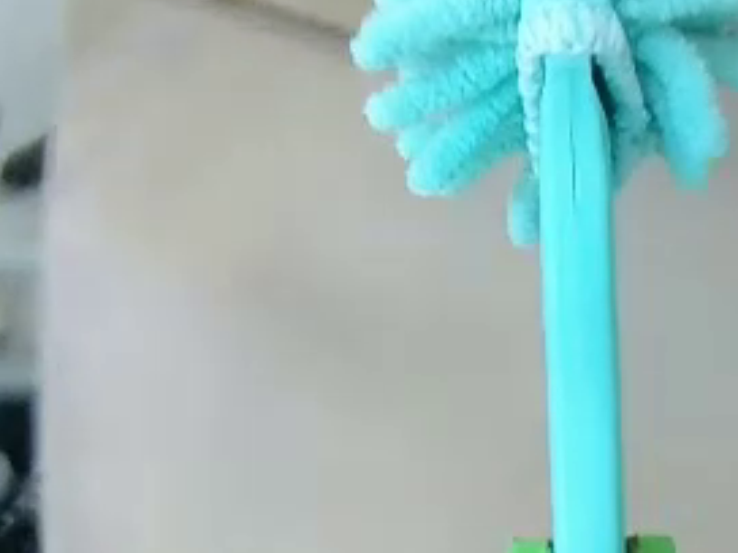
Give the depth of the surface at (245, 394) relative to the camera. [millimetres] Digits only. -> 603
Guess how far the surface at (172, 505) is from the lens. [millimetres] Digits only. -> 654
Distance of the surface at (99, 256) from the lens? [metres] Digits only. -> 0.719
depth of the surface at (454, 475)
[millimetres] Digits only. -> 495
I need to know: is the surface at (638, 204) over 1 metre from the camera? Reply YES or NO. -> NO
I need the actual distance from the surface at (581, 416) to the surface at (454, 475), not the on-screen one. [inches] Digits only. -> 15.1
